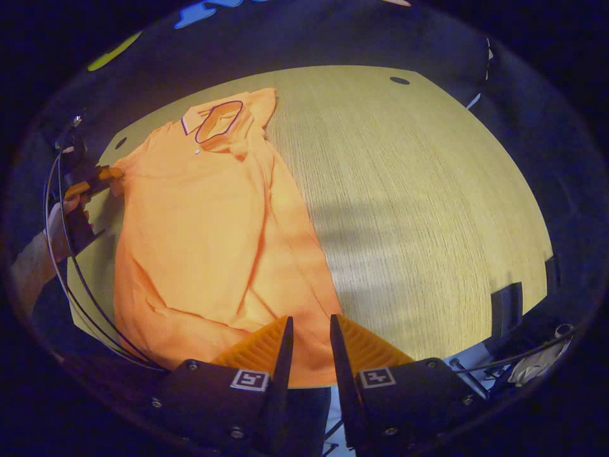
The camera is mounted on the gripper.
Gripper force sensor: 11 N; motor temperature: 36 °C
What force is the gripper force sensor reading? The gripper force sensor is reading 11 N.
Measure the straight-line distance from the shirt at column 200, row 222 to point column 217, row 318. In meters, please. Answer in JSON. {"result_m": 0.119}
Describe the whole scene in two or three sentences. An orange shirt with a dark-trimmed collar lies on the left side of a light wood-grain table, seen through a wide-angle lens. Two dark gripper jaws with orange parts and square black-and-white markers reach in from the bottom edge. A hand is visible at the left, and the surroundings beyond the table are dark.
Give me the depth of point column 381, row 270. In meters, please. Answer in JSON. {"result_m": 0.186}
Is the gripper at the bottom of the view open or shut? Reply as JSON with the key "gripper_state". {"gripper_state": "open"}
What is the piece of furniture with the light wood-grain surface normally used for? It is a table, normally used for placing things on or working at.
